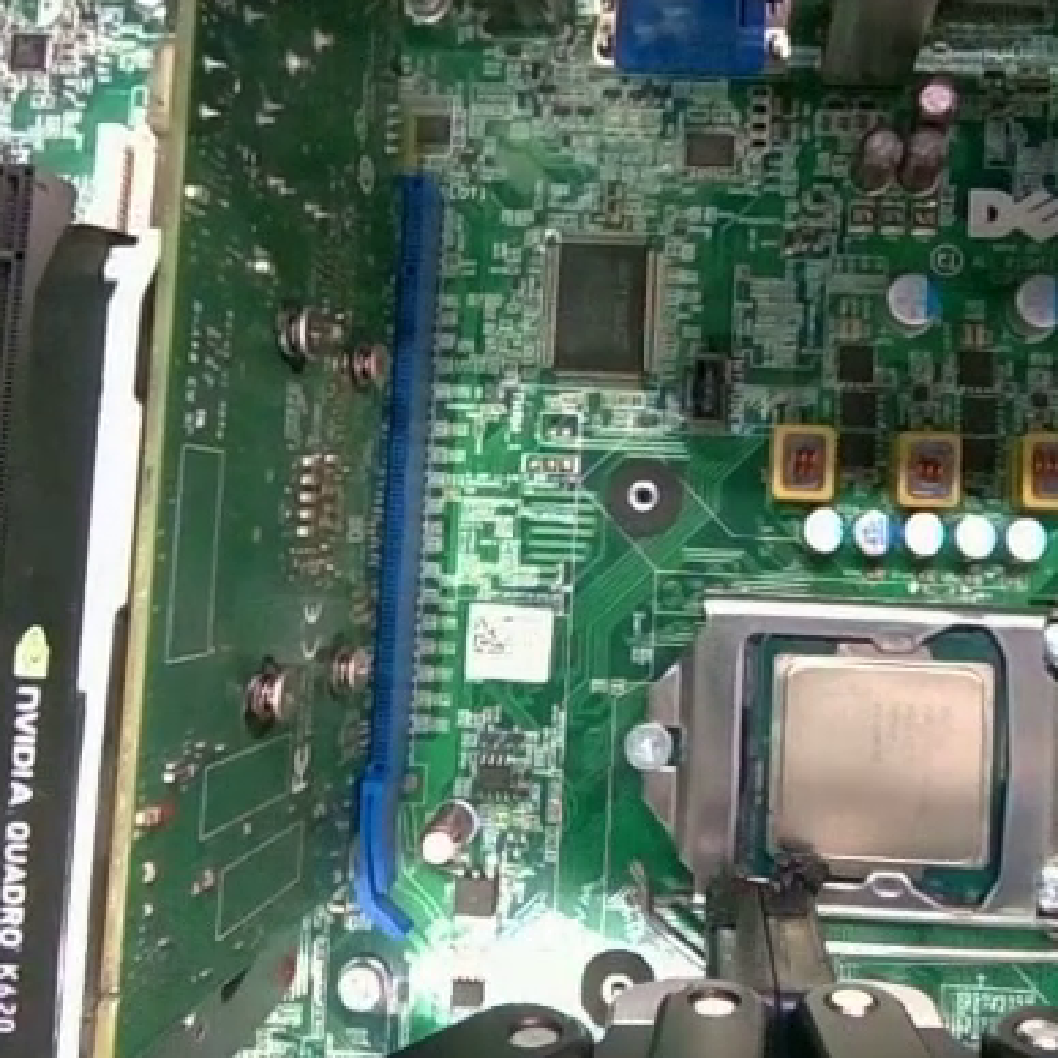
If the image were cropped to keep only x >= width / 2, would the cpu be cut out?
A) yes
B) no
B
A vertical line starts at the photo's centre and slides sideways. To cross the cpu before reaching a side edge, which way should it slide, left or right?
A) right
B) left
A
Would a depth camera at this viewpoint give the cpu a lesser depth reading than the graphics card seen at 20,628?
A) no
B) yes
A
If the graphics card seen at 20,628 is ranked as less distant from the camera than the cpu, is that ranking wrong or correct?
A) correct
B) wrong
A
